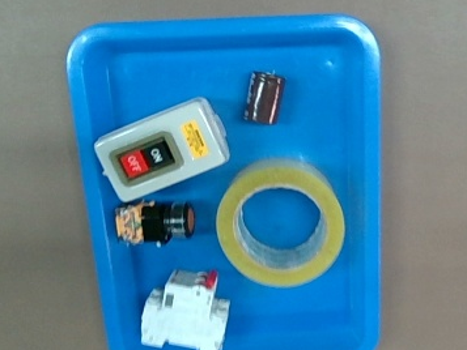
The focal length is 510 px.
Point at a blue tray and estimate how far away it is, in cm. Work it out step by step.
Position in the image: (131, 71)
Endpoints: (87, 201), (378, 189)
Size in the image = sqrt((378 - 87)^2 + (201 - 189)^2) = 291 px
Real size ≈ 26.1 cm
Distance from the camera = focal length * real size / size in the image = 510 * 26.1 / 291 = 45.7 cm
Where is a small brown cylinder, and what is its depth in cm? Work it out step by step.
Position in the image: (266, 93)
Endpoints: (259, 123), (269, 73)
Size in the image = sqrt((269 - 259)^2 + (123 - 73)^2) = 51 px
Real size ≈ 4.3 cm
Distance from the camera = focal length * real size / size in the image = 510 * 4.3 / 51 = 43.0 cm
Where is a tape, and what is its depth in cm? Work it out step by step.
Position in the image: (271, 267)
Endpoints: (236, 178), (326, 268)
Size in the image = sqrt((326 - 236)^2 + (268 - 178)^2) = 127 px
Real size ≈ 11.4 cm
Distance from the camera = focal length * real size / size in the image = 510 * 11.4 / 127 = 45.8 cm
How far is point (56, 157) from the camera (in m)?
0.468
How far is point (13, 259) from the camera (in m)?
0.493
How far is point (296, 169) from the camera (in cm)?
43.2
